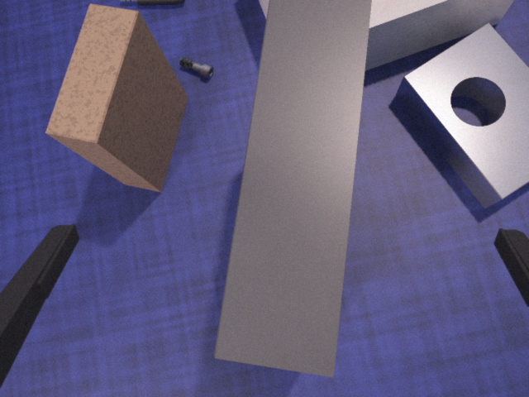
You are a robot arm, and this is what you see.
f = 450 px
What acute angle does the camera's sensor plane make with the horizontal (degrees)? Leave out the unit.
14
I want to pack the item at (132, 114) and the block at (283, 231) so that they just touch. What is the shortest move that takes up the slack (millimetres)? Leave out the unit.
71
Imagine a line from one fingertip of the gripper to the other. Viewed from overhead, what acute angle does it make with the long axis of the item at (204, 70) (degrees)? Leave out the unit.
24
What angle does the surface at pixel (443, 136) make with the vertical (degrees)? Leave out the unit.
0
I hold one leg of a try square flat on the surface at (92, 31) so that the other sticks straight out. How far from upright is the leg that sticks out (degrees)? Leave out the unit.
0
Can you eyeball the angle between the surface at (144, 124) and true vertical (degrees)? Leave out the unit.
0
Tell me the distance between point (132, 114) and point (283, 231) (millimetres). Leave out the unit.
130
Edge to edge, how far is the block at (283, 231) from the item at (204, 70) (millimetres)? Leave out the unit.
61
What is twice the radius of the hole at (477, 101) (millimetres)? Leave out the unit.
32
